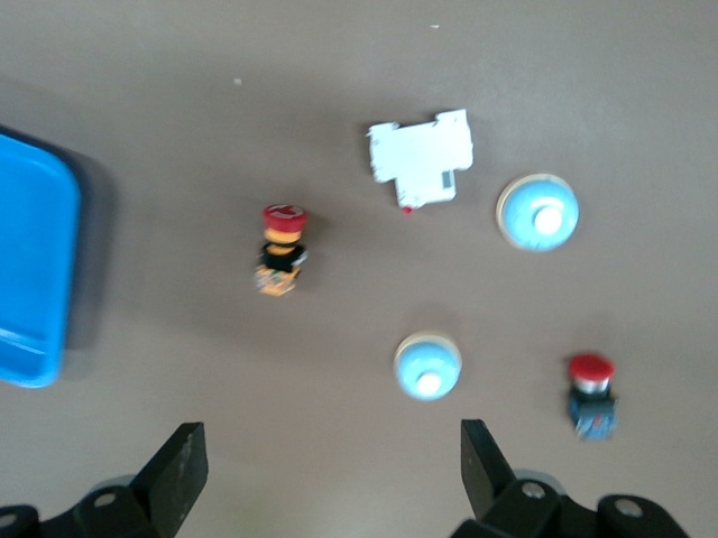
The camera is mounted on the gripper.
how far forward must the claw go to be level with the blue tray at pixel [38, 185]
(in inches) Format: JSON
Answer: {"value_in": 10.4}
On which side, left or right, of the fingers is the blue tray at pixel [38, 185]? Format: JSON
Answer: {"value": "left"}
